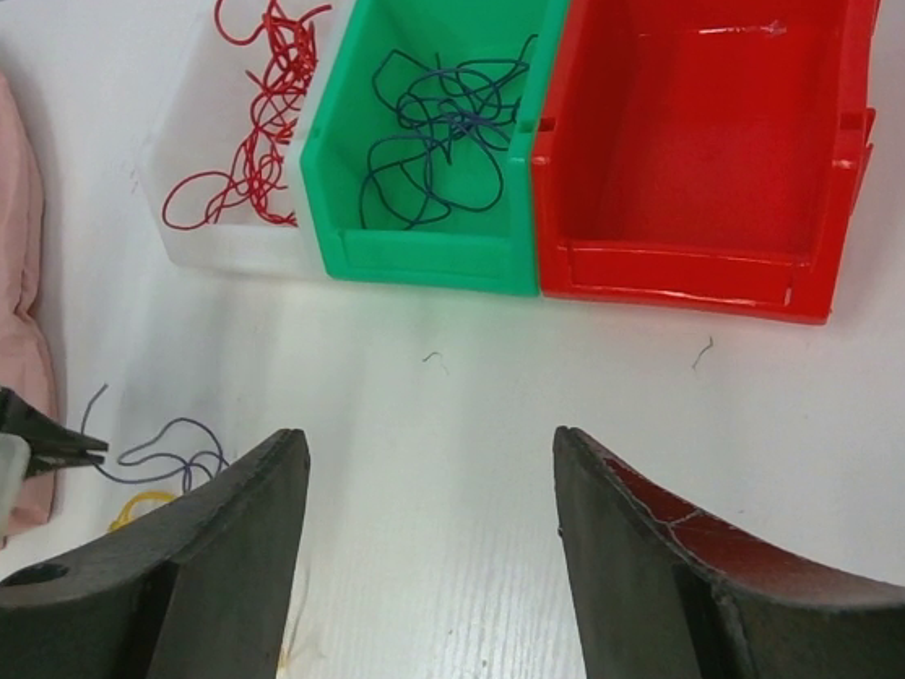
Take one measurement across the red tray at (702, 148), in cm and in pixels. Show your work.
Physical size ≈ 12.2 cm
Opposite edges: (542, 115), (869, 148)
Size in the image = √((869 − 542)² + (148 − 115)²) = 329 px
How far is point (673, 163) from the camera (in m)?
0.351
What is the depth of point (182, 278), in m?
0.471
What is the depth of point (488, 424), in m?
0.348
